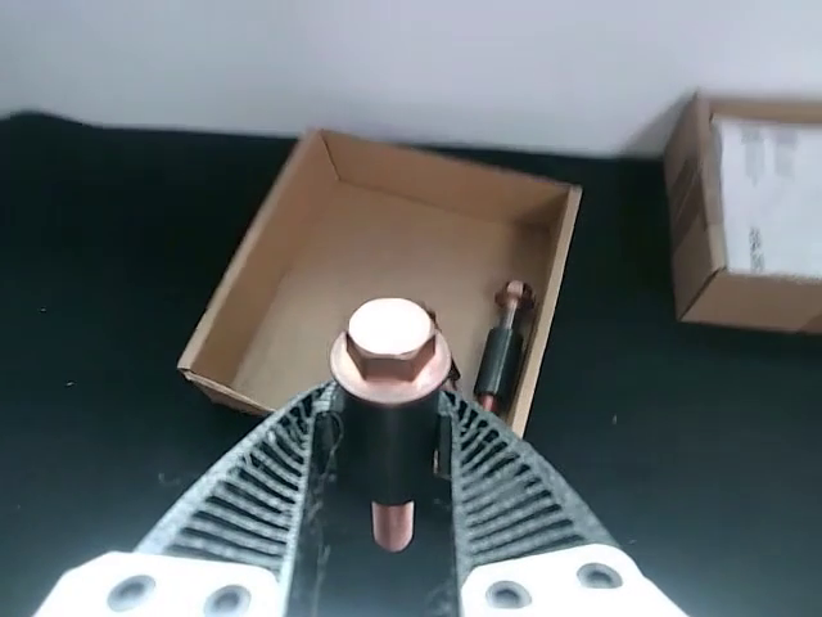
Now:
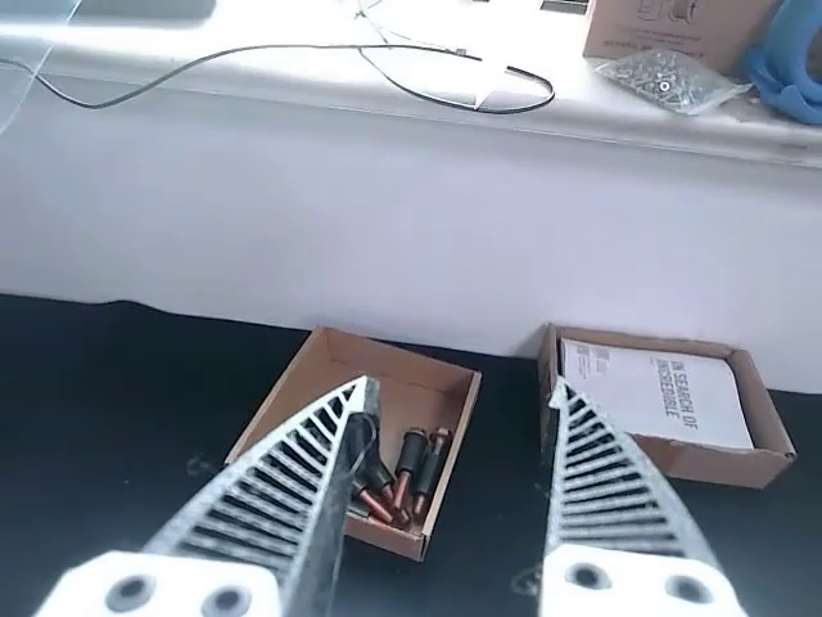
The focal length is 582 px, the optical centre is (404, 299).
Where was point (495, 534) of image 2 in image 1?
[610, 444]
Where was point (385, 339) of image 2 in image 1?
[422, 144]
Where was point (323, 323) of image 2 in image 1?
[320, 124]
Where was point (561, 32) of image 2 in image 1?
out of view
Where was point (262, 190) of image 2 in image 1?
out of view
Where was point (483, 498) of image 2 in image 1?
[589, 387]
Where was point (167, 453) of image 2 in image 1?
[113, 342]
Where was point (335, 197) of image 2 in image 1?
out of view
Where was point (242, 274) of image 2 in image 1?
[181, 53]
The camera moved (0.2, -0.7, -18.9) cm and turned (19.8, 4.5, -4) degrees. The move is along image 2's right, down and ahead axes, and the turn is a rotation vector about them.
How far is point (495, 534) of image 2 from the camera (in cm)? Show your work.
Match in image 1: (610, 444)
Lens distortion: small
Without the rotation = (610, 444) rotated by (-19.8, -4.5, 4) degrees = (570, 696)
Shift in y = 696 - 534 = 162 px
Pixels from centre = 696 - 299 = 397 px
Depth = (focal length × move down - pixels from centre × move ahead) / shift = (582 × (-0.7) - 397 × (-18.9)) / 162 = (-407.4 - (-7503.3)) / 162 = 7095.9 / 162 = 43.8 cm
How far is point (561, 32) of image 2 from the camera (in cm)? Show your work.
Match in image 1: out of view, so can't triangulate
Estimated depth ≈ 42.1 cm
